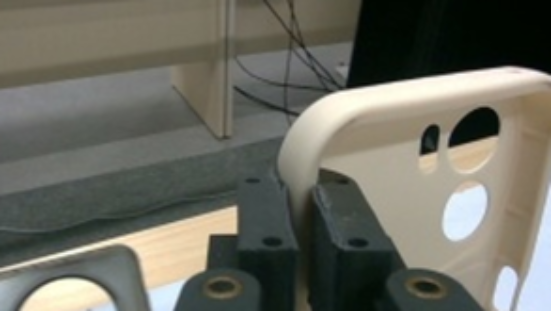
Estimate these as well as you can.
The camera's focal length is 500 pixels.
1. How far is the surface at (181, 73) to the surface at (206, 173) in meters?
0.62m
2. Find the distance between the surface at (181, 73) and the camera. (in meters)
2.15m
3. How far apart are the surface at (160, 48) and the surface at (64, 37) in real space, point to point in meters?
0.30m
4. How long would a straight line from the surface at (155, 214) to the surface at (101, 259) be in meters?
1.32m
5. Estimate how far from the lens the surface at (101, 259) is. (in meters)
0.24m
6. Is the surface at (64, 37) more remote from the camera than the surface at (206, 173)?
No
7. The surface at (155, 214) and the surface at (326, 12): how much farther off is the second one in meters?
0.31m
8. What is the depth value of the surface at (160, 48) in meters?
1.65m
